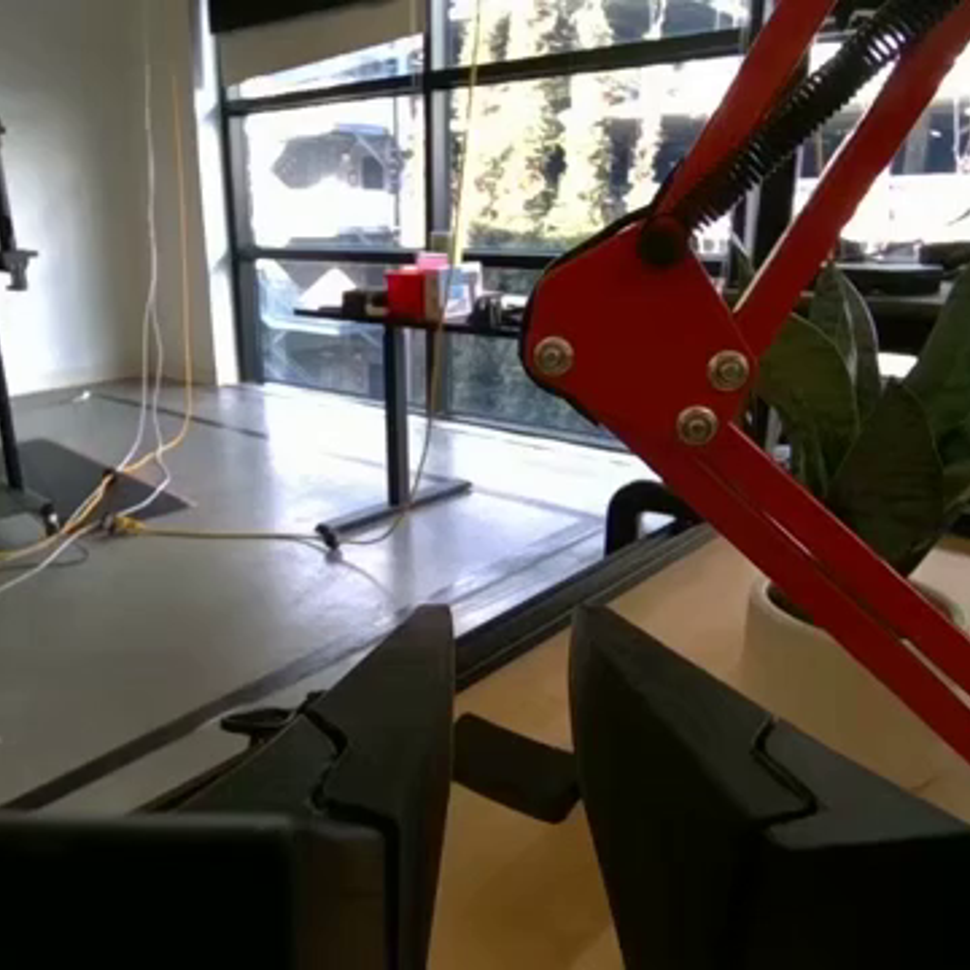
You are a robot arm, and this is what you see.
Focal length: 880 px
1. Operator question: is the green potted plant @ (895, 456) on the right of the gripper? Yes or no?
yes
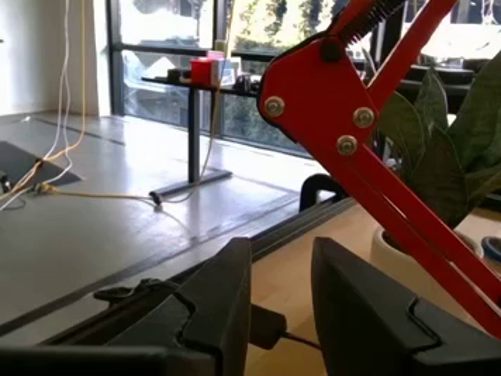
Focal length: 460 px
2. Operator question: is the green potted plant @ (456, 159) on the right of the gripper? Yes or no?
yes
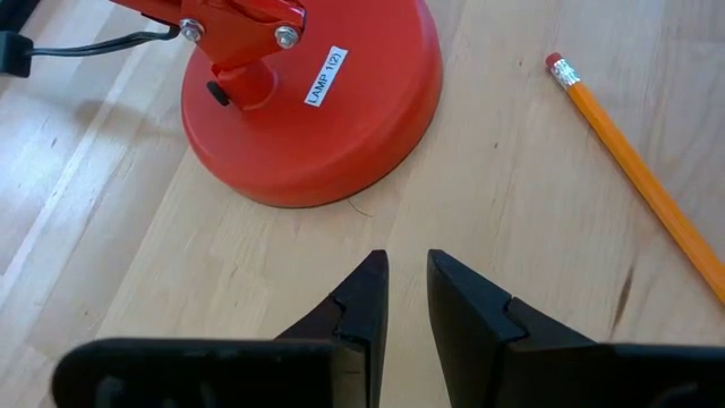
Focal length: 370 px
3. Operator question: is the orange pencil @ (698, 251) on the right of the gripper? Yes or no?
yes
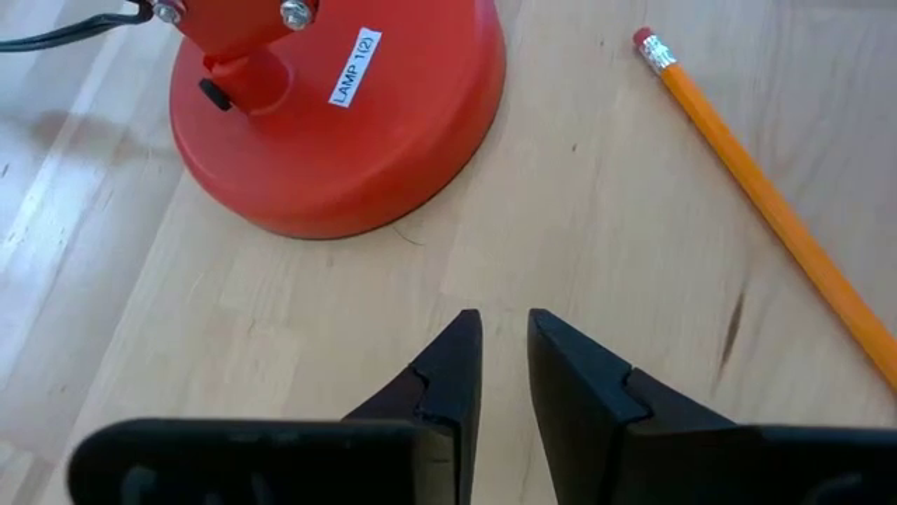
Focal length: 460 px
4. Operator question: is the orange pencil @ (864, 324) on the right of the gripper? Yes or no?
yes
